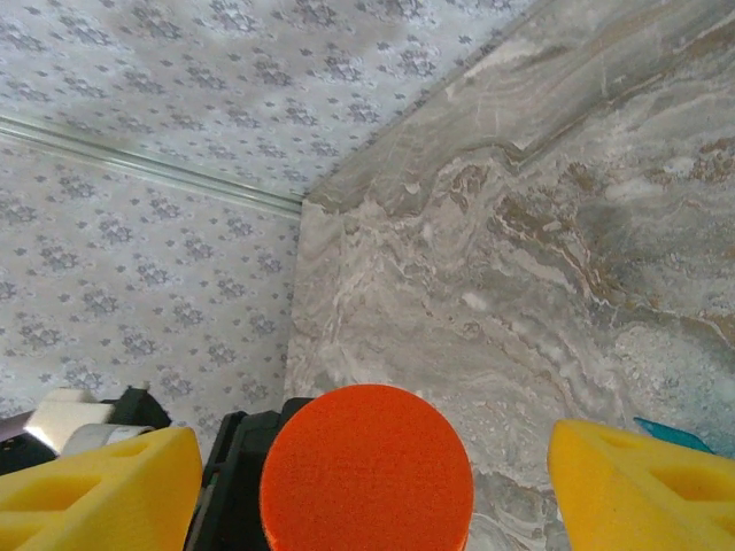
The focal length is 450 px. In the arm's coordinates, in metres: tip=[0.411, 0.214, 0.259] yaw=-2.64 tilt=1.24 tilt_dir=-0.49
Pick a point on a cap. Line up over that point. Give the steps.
Cap: pixel (365, 465)
Spot straight below the gripper: (441, 449)
Gap right in the picture ≈ -0.011 m
Gap up in the picture ≈ -0.003 m
Picture right, in the arm's axes = (cos(yaw), sin(yaw)) = (cos(-2.64), sin(-2.64)) = (-0.877, -0.481)
Picture up, in the arm's axes = (-sin(yaw), cos(yaw)) = (0.481, -0.877)
Move = gap right · picture right + gap up · picture up = -0.011 · (-0.877, -0.481) + (-0.003) · (0.481, -0.877) = (0.008, 0.008) m
Target = tip + move = (0.411, 0.214) + (0.008, 0.008) = (0.419, 0.222) m
Distance to move = √(0.008² + 0.008²) = 0.011 m
Already lined up (within 0.02 m)? 0.011 < 0.02, so yes
